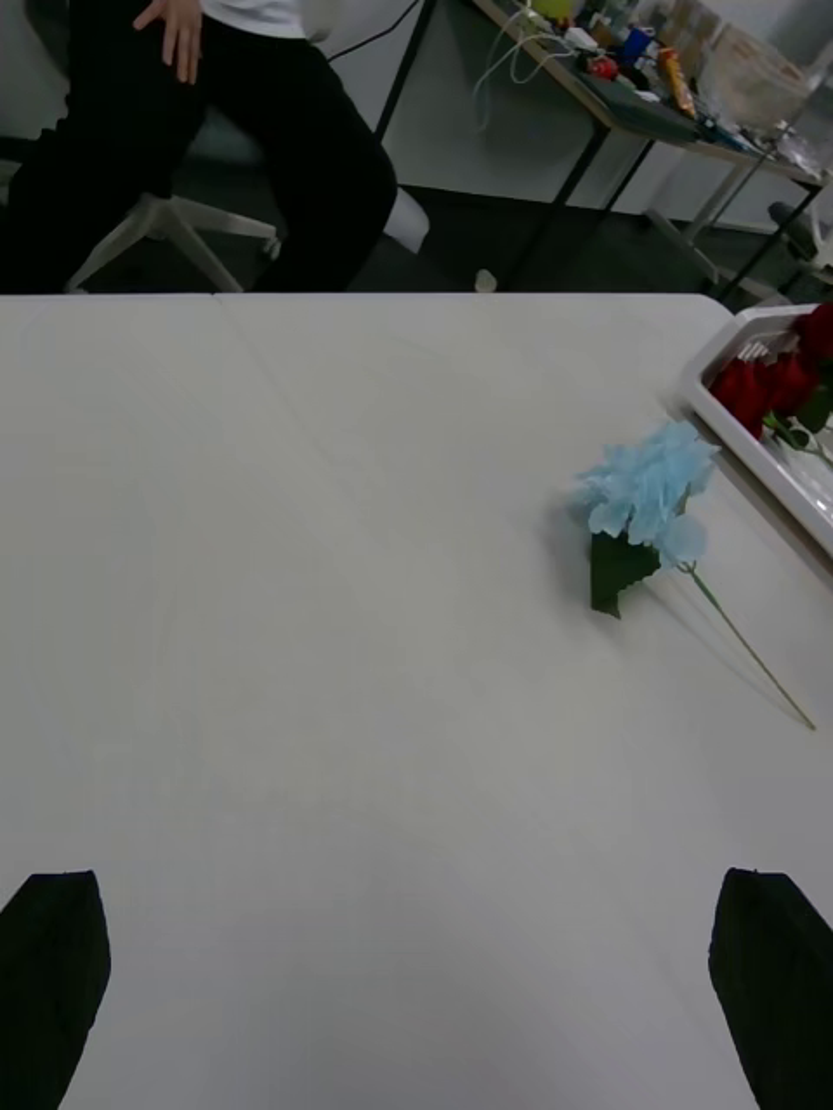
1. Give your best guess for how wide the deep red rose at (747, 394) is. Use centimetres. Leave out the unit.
7
